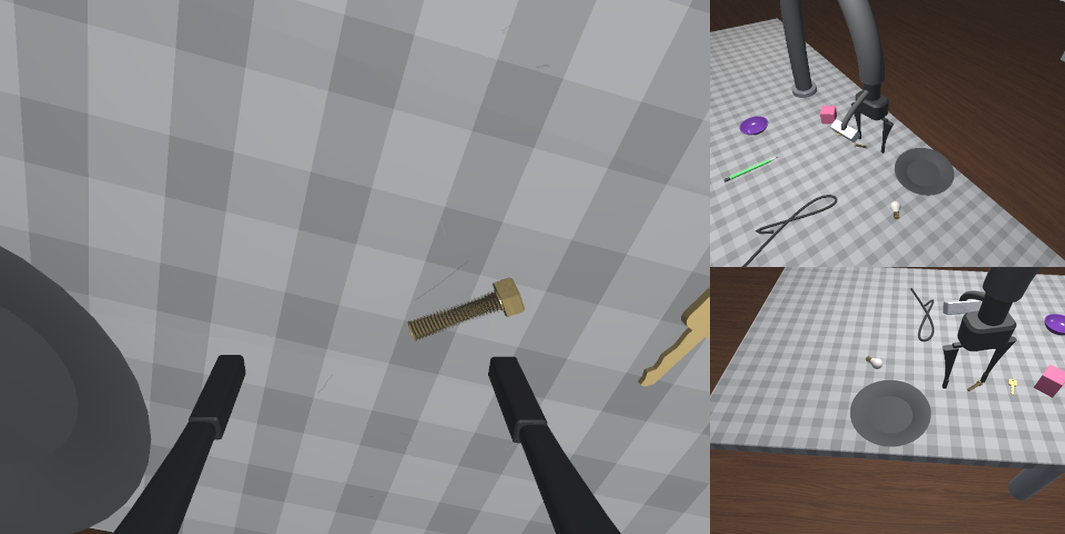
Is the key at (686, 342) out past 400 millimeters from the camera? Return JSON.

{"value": false}

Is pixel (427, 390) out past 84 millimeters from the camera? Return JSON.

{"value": true}

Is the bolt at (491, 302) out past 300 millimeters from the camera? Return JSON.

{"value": false}

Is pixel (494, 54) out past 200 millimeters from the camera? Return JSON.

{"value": false}

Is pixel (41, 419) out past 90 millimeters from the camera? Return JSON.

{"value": true}

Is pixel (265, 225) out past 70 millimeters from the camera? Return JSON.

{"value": true}

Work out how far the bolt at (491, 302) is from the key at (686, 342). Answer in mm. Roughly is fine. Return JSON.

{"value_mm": 79}

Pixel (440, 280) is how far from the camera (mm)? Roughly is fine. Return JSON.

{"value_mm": 159}

